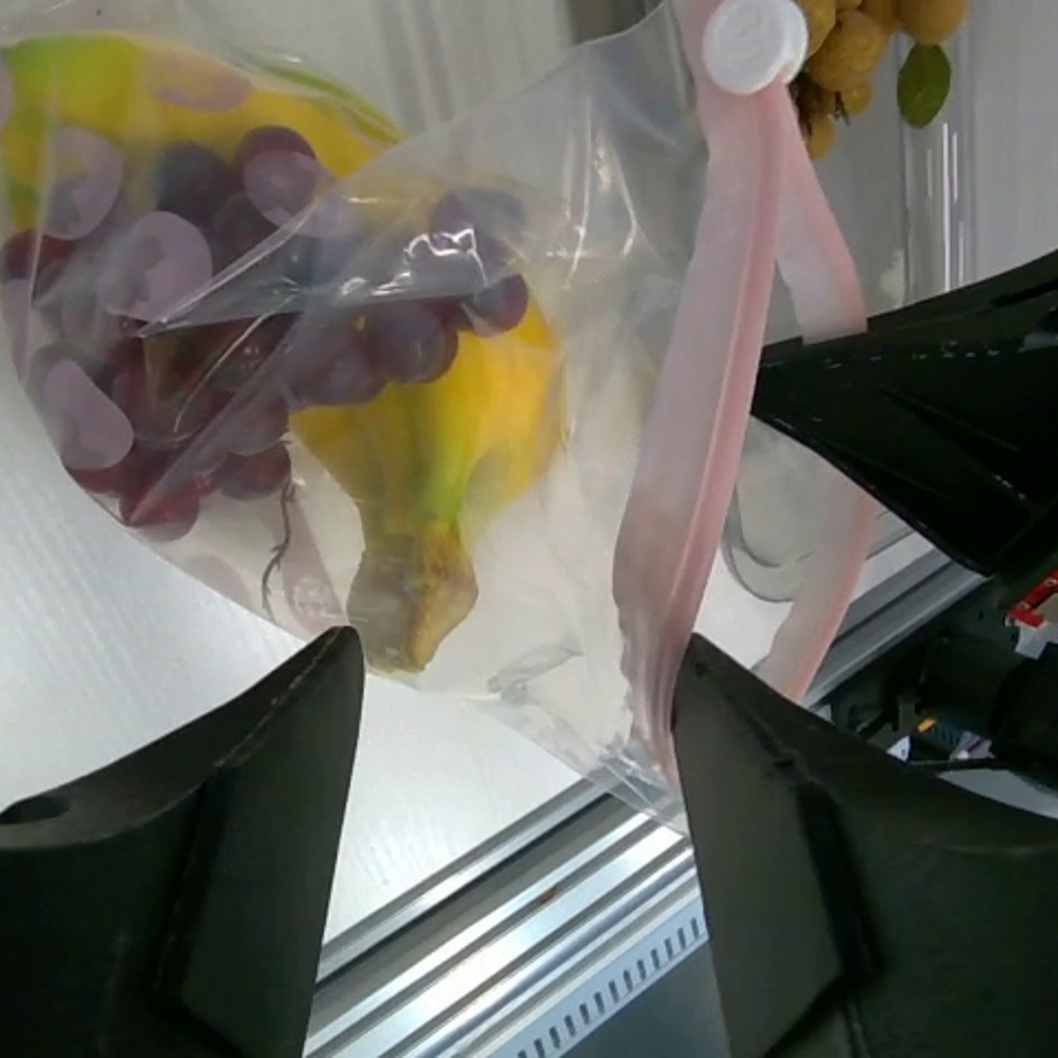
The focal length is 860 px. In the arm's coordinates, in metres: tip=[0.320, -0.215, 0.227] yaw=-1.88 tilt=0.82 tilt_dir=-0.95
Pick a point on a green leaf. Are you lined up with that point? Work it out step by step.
Green leaf: at (926, 76)
Spot straight below the gripper: (223, 471)
Offset right in the picture ~ 0.280 m
Offset up in the picture ~ 0.161 m
Picture right, in the arm's axes = (cos(yaw), sin(yaw)) = (cos(-1.88), sin(-1.88)) = (-0.304, -0.953)
Picture up, in the arm's axes = (-sin(yaw), cos(yaw)) = (0.953, -0.304)
Move = offset right * picture right + offset up * picture up = 0.280 * (-0.304, -0.953) + 0.161 * (0.953, -0.304) = (0.068, -0.316) m
Goal = tip + move = (0.320, -0.215) + (0.068, -0.316) = (0.388, -0.531) m
Length of the move = sqrt(0.068**2 + (-0.316)**2) = 0.323 m
Lined up (within 0.02 m)? 0.323 >= 0.02, so no
